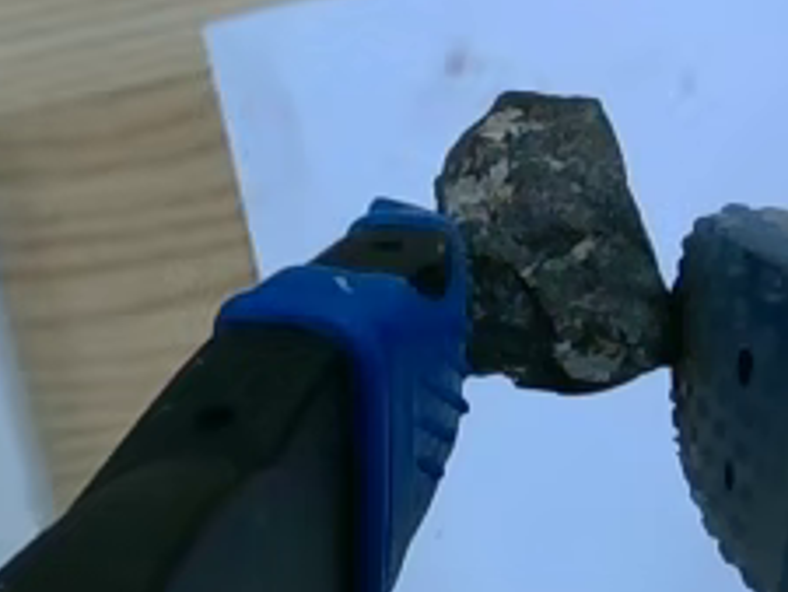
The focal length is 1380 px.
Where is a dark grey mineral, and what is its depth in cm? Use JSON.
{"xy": [572, 303], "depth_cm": 13.9}
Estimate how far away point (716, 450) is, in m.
0.136
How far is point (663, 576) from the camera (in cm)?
23.1
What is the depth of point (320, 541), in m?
0.113
